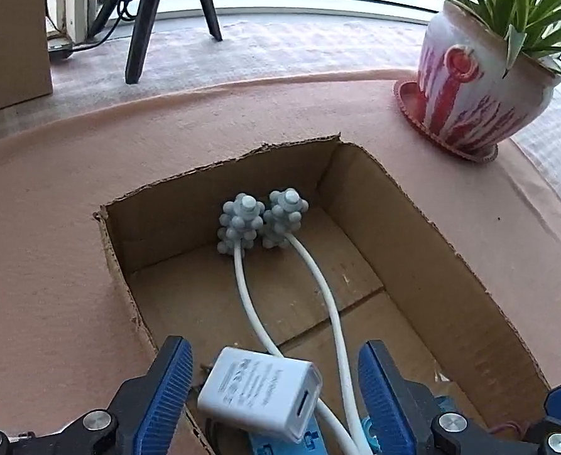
I need the depth offset of the cardboard box near <450, 258> relative to the point at <249, 354>, please. In meters, please. Answer in JSON. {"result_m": 0.035}
distance from camera to the point at <14, 405>? In meters, please. Answer in JSON. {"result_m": 0.155}
I'd like the distance from the camera to the point at <434, 280>. In meters, please. Answer in JSON. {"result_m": 0.228}
The point at <510, 14> is it farther from camera than the point at <103, 320>? Answer in JSON. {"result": true}
Depth-wise, which is further back, the point at <75, 306> or the point at <82, 213>? Answer in JSON. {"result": "point at <82, 213>"}
